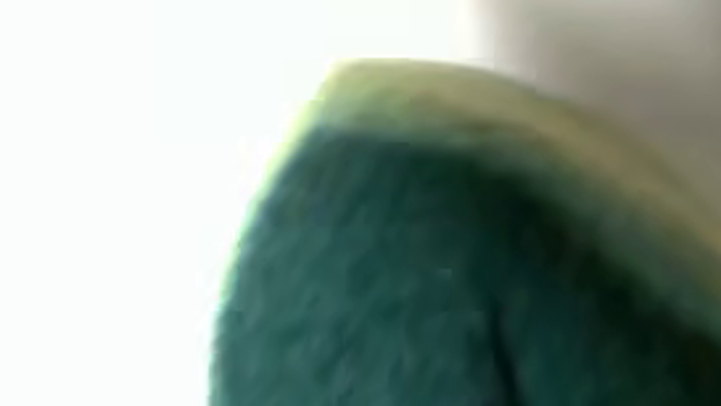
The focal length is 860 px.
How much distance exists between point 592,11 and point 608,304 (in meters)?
0.037

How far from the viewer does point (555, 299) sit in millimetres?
78

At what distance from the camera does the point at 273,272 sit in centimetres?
8.8

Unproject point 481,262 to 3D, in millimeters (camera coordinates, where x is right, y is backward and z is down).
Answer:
(12, -81, 6)

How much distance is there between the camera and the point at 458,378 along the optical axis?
0.077 m

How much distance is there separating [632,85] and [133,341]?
0.211 ft

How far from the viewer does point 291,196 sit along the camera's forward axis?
0.294 feet

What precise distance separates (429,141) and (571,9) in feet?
0.082

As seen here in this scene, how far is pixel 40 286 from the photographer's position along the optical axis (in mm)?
96

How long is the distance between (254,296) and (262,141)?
1.7 centimetres

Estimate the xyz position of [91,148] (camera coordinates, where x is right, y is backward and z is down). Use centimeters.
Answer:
(-2.7, -9.3, -0.5)

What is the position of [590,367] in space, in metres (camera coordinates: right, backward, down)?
(0.021, -0.076, 0.015)

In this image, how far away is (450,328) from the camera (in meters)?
0.080

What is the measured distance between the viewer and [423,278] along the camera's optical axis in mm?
82

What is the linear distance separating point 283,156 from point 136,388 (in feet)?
0.104

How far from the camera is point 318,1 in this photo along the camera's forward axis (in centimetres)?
9.2

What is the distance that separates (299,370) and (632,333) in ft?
0.105

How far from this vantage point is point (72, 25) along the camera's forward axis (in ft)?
0.291
